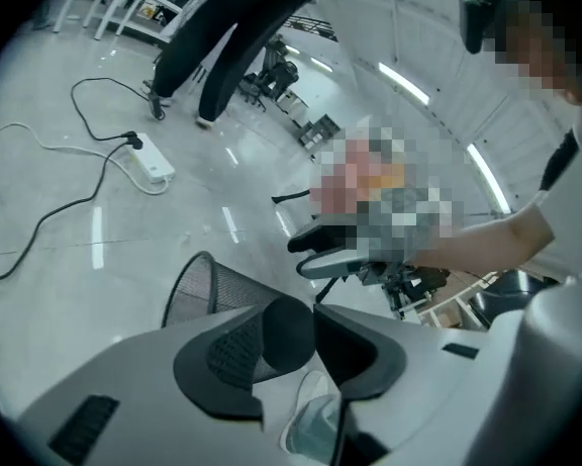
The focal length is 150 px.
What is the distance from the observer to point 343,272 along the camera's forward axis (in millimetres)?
176

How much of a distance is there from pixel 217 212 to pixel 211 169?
0.249 metres

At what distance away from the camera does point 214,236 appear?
0.460 metres

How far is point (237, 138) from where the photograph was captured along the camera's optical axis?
1.022m

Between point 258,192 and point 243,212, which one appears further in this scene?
point 258,192

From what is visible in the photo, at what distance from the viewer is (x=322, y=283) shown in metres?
0.834

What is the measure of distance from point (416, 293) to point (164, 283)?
3.084 metres

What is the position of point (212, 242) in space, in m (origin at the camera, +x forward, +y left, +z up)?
(0.442, 0.244, -0.028)

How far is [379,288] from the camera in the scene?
7.210ft

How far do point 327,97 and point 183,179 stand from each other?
585.2 centimetres

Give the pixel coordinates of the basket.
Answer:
(221, 289)

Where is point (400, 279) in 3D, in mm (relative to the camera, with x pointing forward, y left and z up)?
(2208, -1873, -791)

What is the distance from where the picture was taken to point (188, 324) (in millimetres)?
70

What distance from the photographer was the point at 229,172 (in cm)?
71.3

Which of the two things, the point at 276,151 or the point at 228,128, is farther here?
the point at 276,151

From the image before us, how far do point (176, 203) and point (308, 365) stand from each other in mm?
694

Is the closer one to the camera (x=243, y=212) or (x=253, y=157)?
(x=243, y=212)

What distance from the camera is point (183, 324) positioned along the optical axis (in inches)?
2.72
